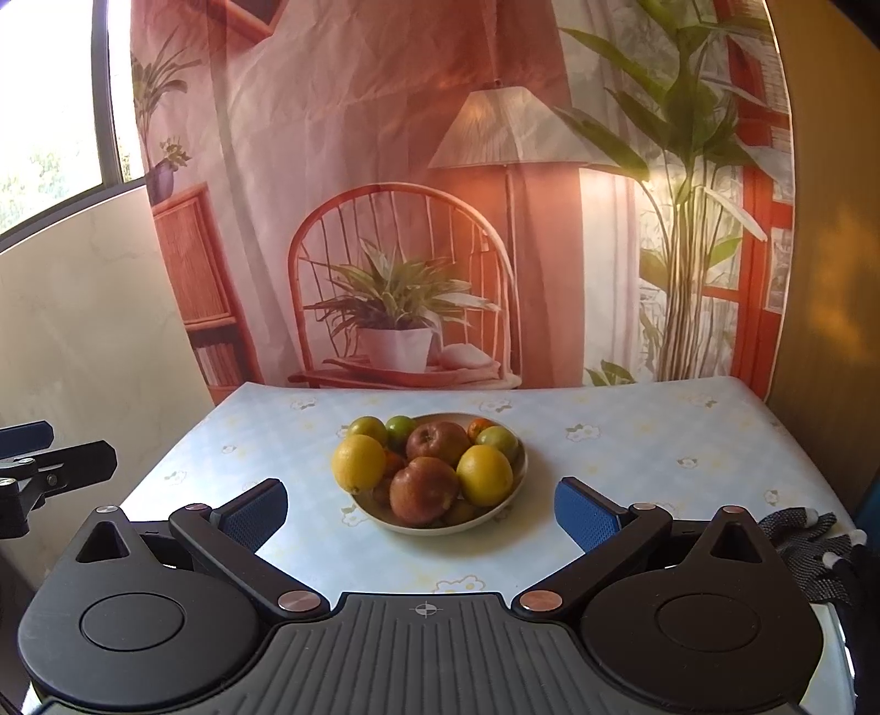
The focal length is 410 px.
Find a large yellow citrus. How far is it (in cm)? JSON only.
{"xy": [358, 457], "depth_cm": 40.1}
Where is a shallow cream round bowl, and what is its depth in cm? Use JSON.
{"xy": [368, 505], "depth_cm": 40.6}
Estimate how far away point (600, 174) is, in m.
0.502
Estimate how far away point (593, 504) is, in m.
0.104
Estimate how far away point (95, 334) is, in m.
0.837
